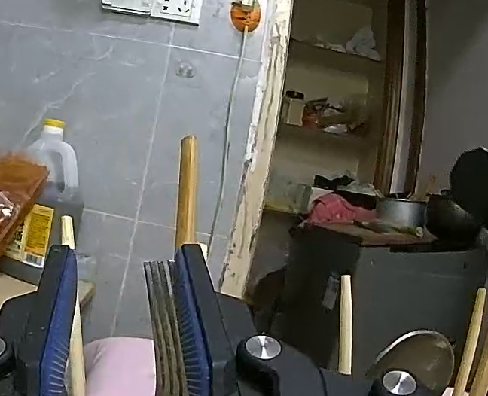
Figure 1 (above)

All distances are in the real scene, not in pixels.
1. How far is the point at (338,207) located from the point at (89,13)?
That's roughly 1378 mm.
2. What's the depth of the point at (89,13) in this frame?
I'd say 713 mm.
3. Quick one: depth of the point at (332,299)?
I'd say 1248 mm.
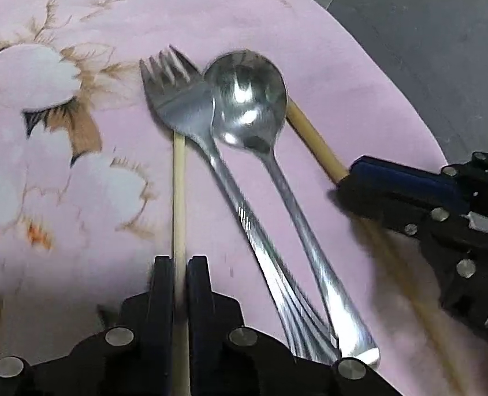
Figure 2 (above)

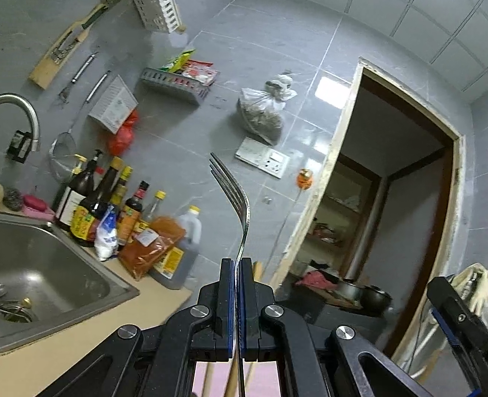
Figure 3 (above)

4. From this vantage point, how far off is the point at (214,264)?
Close to 716 mm.
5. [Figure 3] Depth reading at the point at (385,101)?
Looks like 993 mm.
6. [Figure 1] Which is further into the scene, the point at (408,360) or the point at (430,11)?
the point at (430,11)
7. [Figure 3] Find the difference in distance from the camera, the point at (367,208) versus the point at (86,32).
Estimated 1586 mm.
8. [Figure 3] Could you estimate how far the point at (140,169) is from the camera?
The camera is 769 mm from the point at (140,169).
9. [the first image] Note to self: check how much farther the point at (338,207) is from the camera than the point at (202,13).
The point at (338,207) is 1135 mm farther back.
